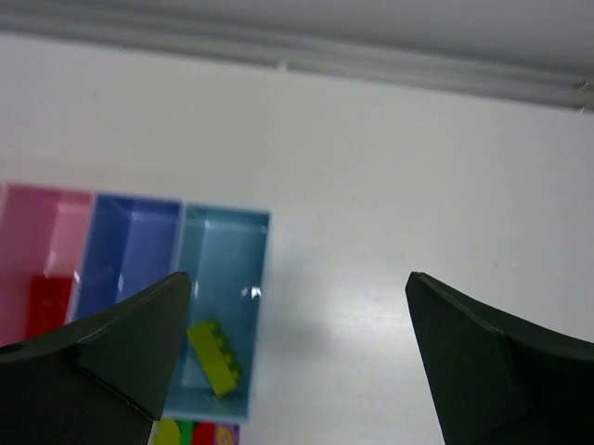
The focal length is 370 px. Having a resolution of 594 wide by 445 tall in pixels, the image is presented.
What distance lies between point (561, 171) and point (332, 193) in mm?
257

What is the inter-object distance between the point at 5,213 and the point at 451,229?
41.3cm

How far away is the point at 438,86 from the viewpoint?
415 mm

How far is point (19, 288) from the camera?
0.322m

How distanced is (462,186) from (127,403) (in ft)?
1.247

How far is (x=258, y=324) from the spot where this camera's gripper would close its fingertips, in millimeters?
217

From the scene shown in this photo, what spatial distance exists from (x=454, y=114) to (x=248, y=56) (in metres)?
0.241

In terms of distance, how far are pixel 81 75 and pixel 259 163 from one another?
221 mm

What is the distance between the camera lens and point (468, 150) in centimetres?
40.1

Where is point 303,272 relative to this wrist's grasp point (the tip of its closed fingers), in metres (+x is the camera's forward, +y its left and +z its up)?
(0.219, -0.002, -0.024)

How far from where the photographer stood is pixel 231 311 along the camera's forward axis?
1.162ft

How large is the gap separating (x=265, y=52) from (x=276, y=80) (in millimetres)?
35

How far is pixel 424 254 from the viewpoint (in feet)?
1.240

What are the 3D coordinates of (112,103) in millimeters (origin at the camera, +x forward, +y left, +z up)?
(392, 207, 134)

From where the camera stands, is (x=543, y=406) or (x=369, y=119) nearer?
(x=543, y=406)

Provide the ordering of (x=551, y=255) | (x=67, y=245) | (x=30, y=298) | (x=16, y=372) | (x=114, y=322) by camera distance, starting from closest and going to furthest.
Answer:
(x=16, y=372) < (x=114, y=322) < (x=30, y=298) < (x=67, y=245) < (x=551, y=255)

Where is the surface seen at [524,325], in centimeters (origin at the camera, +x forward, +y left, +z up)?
(8.8, -5.4, -2.4)

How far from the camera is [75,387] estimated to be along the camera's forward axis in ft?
0.243

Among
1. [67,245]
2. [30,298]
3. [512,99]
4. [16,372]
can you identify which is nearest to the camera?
[16,372]

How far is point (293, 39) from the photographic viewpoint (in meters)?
0.412

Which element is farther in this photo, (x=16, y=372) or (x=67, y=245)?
(x=67, y=245)

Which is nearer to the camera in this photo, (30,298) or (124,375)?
(124,375)

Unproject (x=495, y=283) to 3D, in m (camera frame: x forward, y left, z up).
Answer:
(0.376, -0.198, -0.058)

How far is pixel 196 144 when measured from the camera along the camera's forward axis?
0.388 meters

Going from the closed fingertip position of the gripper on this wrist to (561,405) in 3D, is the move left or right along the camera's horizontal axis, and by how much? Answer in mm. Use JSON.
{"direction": "right", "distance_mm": 47}

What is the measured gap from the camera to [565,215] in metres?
0.392

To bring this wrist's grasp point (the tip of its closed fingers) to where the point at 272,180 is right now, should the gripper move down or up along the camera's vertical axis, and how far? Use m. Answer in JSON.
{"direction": "up", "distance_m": 0.071}
